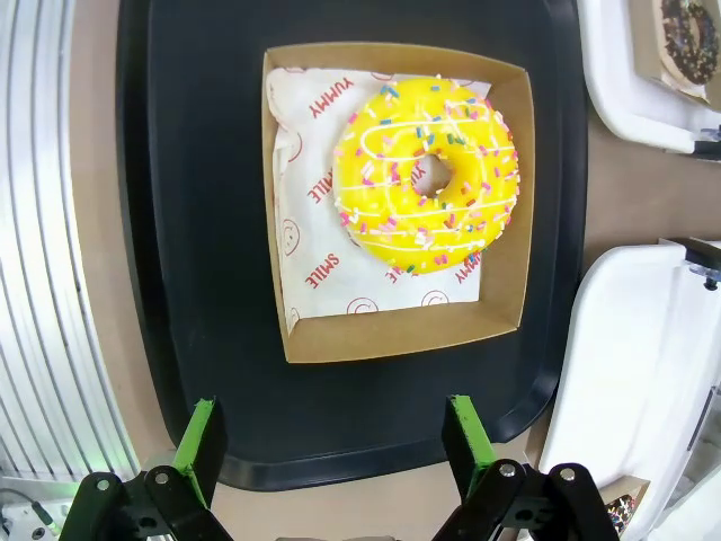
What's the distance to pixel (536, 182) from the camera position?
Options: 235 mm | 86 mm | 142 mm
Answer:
235 mm
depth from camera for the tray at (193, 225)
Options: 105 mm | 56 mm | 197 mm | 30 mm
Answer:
197 mm
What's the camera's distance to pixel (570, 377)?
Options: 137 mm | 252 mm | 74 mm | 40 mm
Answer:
252 mm
